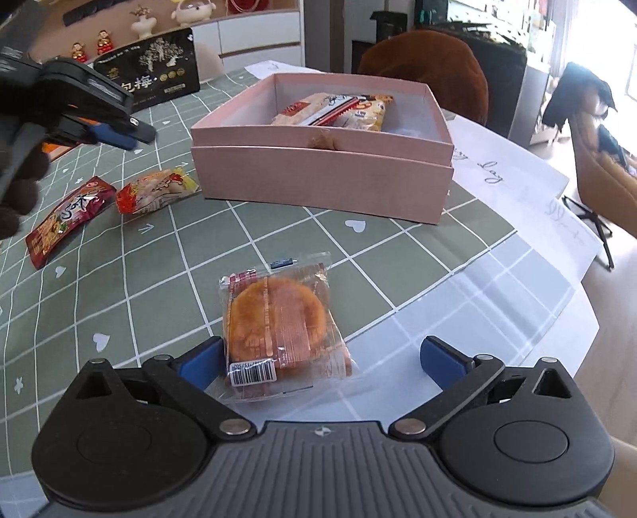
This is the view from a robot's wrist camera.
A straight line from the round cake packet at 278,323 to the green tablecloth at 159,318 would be 9.2 cm long.
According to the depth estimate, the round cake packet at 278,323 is 12.5 cm from the camera.
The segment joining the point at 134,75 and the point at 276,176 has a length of 55.0 cm.
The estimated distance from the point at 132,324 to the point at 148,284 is 3.2 cm.
